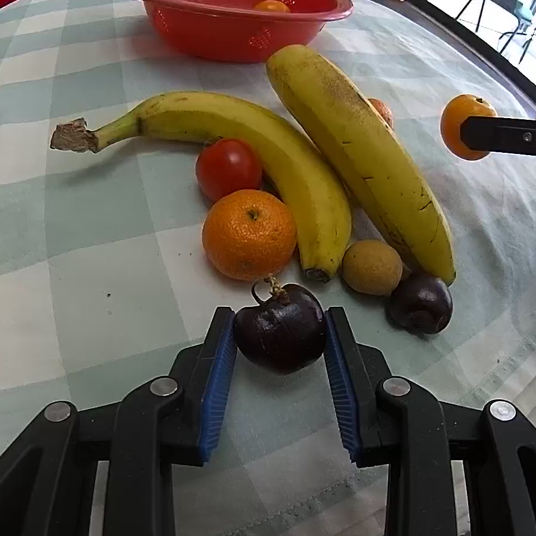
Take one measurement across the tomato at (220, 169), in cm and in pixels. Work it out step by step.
Real size ~ 3.1 cm
Opposite edges: (197, 176), (259, 158)
Apparent size = sqrt((259 - 197)**2 + (176 - 158)**2) = 65 px
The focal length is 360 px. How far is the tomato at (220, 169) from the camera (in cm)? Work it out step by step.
Distance from the camera = focal length * real size / apparent size = 360 * 3.1 / 65 = 17.2 cm
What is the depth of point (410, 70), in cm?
32.4
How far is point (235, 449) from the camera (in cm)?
11.0
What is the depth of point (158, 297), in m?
0.142
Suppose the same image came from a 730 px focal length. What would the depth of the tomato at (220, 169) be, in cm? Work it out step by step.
Distance from the camera = focal length * real size / apparent size = 730 * 3.1 / 65 = 34.8 cm
